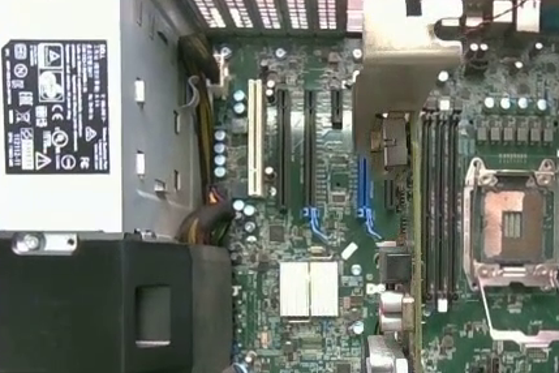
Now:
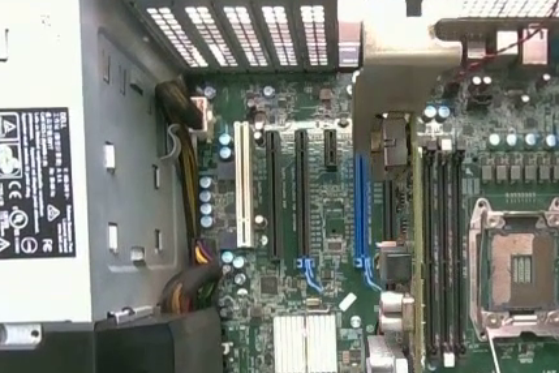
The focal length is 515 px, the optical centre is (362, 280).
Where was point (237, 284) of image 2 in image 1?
[247, 232]
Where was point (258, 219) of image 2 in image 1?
[268, 171]
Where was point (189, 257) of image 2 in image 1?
[203, 202]
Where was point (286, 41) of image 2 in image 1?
[299, 6]
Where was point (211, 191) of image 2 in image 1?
[225, 143]
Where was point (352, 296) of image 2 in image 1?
[353, 246]
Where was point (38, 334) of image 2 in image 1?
[73, 242]
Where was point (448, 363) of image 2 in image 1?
[442, 308]
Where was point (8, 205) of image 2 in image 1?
[51, 126]
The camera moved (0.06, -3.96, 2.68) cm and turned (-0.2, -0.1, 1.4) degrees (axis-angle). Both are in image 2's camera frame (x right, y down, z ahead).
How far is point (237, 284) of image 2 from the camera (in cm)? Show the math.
Same point in image 1: (247, 232)
Lens distortion: small
With the camera's turn undone = (247, 232) rotated by (0.2, 0.1, -1.4) degrees = (247, 233)
Shift in y = 233 - 284 = -51 px
Pixels from centre = 233 - 280 = -47 px
Depth = (focal length * move down - pixels from centre * move ahead) / shift = (515 * (-3.96) - (-47) * 2.68) / (-51) = (-2039.4 - (-125.96)) / (-51) = -1913.44 / (-51) = 37.5 cm
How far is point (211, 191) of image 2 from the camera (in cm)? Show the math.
Same point in image 1: (225, 143)
Lens distortion: small
With the camera's turn undone = (225, 143) rotated by (0.2, 0.1, -1.4) degrees = (223, 145)
Shift in y = 145 - 191 = -46 px
Pixels from centre = 145 - 280 = -135 px
Depth = (focal length * move down - pixels from centre * move ahead) / shift = (515 * (-3.96) - (-135) * 2.68) / (-46) = (-2039.4 - (-361.8)) / (-46) = -1677.6 / (-46) = 36.5 cm
